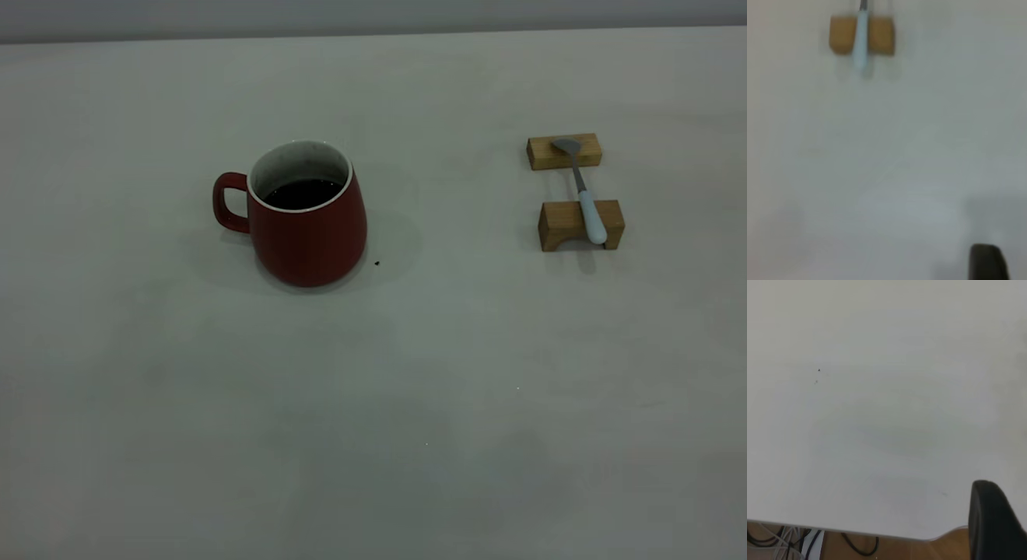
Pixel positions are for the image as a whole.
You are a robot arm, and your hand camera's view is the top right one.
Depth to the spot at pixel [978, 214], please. 0.447 metres
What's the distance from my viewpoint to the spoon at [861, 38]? 0.450 metres
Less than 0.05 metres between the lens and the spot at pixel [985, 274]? no
